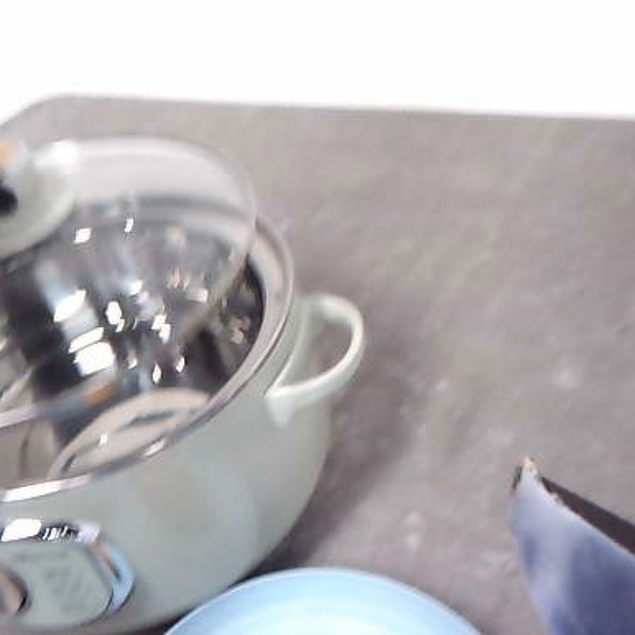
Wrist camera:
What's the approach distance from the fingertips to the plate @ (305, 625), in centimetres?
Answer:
18.1 cm
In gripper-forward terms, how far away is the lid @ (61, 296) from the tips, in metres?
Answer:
0.337 m
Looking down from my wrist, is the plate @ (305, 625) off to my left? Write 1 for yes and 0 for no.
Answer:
0
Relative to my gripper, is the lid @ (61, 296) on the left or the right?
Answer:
Left
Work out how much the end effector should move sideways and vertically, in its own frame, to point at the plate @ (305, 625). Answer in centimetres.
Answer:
2.6 cm to the right; 19.5 cm down
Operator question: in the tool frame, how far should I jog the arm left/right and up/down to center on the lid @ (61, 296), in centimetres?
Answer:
12.3 cm to the left; 7.1 cm down
